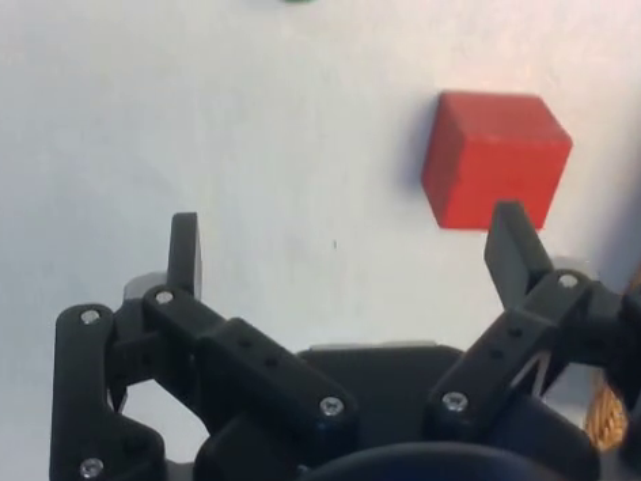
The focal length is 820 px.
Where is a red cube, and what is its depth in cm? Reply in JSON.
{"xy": [493, 156], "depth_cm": 37.2}
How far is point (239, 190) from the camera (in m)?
0.435
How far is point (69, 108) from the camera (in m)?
0.402
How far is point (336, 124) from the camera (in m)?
0.413
